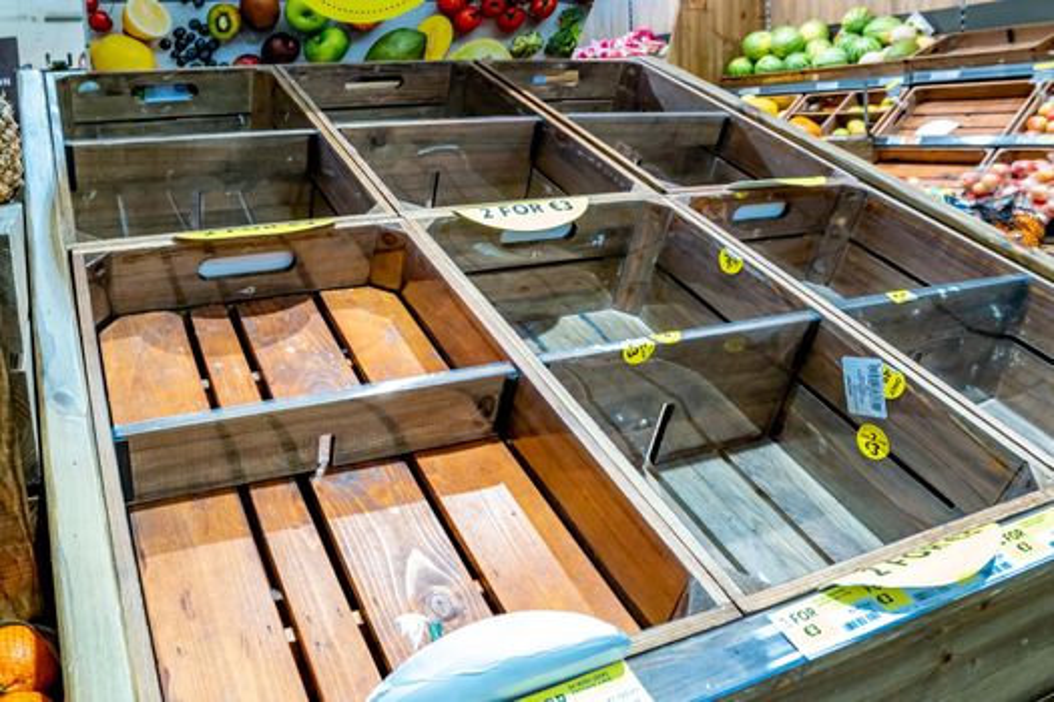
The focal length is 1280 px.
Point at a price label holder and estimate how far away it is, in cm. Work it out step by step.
Pixel: (529, 217)
Edges: (454, 213), (585, 211)
Size in the image = sqrt((585 - 454)**2 + (213 - 211)**2) = 131 px
True size ~ 15.7 cm
Depth = focal length * true size / size in the image = 1280 * 15.7 / 131 = 153.4 cm
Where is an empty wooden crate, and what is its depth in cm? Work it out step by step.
Pixel: (659, 125)
Edges: (486, 65), (824, 173)
Size in the image = sqrt((824 - 486)**2 + (173 - 65)**2) = 355 px
True size ~ 57.3 cm
Depth = focal length * true size / size in the image = 1280 * 57.3 / 355 = 206.6 cm
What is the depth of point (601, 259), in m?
1.730
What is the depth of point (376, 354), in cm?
142.9
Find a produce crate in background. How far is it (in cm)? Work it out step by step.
Pixel: (958, 109)
Edges: (878, 125), (1030, 97)
Size in the image = sqrt((1030 - 878)**2 + (125 - 97)**2) = 155 px
True size ~ 35.7 cm
Depth = focal length * true size / size in the image = 1280 * 35.7 / 155 = 294.8 cm
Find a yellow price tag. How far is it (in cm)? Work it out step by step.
Pixel: (257, 231)
Edges: (175, 237), (334, 221)
Size in the image = sqrt((334 - 175)**2 + (237 - 221)**2) = 160 px
True size ~ 18.1 cm
Depth = focal length * true size / size in the image = 1280 * 18.1 / 160 = 144.8 cm
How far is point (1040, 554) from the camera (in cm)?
111.0
